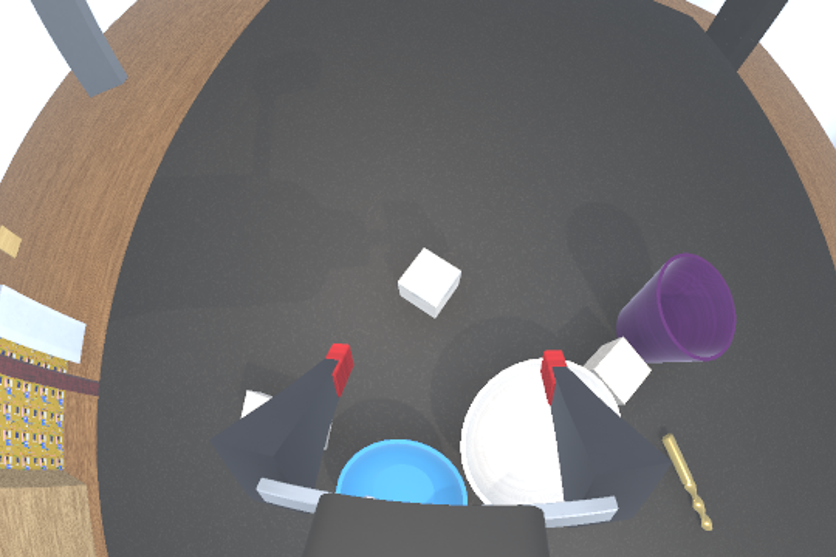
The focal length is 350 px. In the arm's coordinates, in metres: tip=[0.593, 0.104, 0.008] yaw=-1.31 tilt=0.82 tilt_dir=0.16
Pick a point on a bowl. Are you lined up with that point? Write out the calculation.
Bowl: at (517, 437)
Going straight down, the gripper lands at: (438, 378)
Offset right in the image ≈ 0.061 m
Offset up in the image ≈ -0.045 m
Image right, in the arm's axes = (cos(yaw), sin(yaw)) = (cos(-1.31), sin(-1.31)) = (0.258, -0.966)
Image up, in the arm's axes = (-sin(yaw), cos(yaw)) = (0.966, 0.258)
Move = offset right × image right + offset up × image up = 0.061 × (0.258, -0.966) + (-0.045) × (0.966, 0.258) = (-0.028, -0.071) m
Goal = tip + move = (0.593, 0.104) + (-0.028, -0.071) = (0.565, 0.033) m
Distance to move = √((-0.028)² + (-0.071)²) = 0.076 m
Lined up (within 0.02 m)? 0.076 ≥ 0.02, so no
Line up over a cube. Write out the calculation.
Cube: at (429, 282)
Going straight down, the gripper lands at: (438, 378)
Offset right in the image ≈ -0.010 m
Offset up in the image ≈ 0.066 m
Image right, in the arm's axes = (cos(yaw), sin(yaw)) = (cos(-1.31), sin(-1.31)) = (0.258, -0.966)
Image up, in the arm's axes = (-sin(yaw), cos(yaw)) = (0.966, 0.258)
Move = offset right × image right + offset up × image up = -0.010 × (0.258, -0.966) + 0.066 × (0.966, 0.258) = (0.061, 0.027) m
Goal = tip + move = (0.593, 0.104) + (0.061, 0.027) = (0.654, 0.131) m
Distance to move = √(0.061² + 0.027²) = 0.067 m
Lined up before moving (within 0.02 m)? 0.067 ≥ 0.02, so no
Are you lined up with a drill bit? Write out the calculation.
Drill bit: at (686, 478)
Going straight down, the gripper lands at: (438, 378)
Offset right in the image ≈ 0.222 m
Offset up in the image ≈ -0.101 m
Image right, in the arm's axes = (cos(yaw), sin(yaw)) = (cos(-1.31), sin(-1.31)) = (0.258, -0.966)
Image up, in the arm's axes = (-sin(yaw), cos(yaw)) = (0.966, 0.258)
Move = offset right × image right + offset up × image up = 0.222 × (0.258, -0.966) + (-0.101) × (0.966, 0.258) = (-0.040, -0.241) m
Goal = tip + move = (0.593, 0.104) + (-0.040, -0.241) = (0.553, -0.137) m
Distance to move = √((-0.040)² + (-0.241)²) = 0.244 m
Lined up (within 0.02 m)? 0.244 ≥ 0.02, so no
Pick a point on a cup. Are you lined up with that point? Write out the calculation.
Cup: at (685, 311)
Going straight down, the gripper lands at: (438, 378)
Offset right in the image ≈ 0.214 m
Offset up in the image ≈ 0.053 m
Image right, in the arm's axes = (cos(yaw), sin(yaw)) = (cos(-1.31), sin(-1.31)) = (0.258, -0.966)
Image up, in the arm's axes = (-sin(yaw), cos(yaw)) = (0.966, 0.258)
Move = offset right × image right + offset up × image up = 0.214 × (0.258, -0.966) + 0.053 × (0.966, 0.258) = (0.106, -0.193) m
Goal = tip + move = (0.593, 0.104) + (0.106, -0.193) = (0.699, -0.089) m
Distance to move = √(0.106² + (-0.193)²) = 0.220 m
Lined up (within 0.02 m)? 0.220 ≥ 0.02, so no
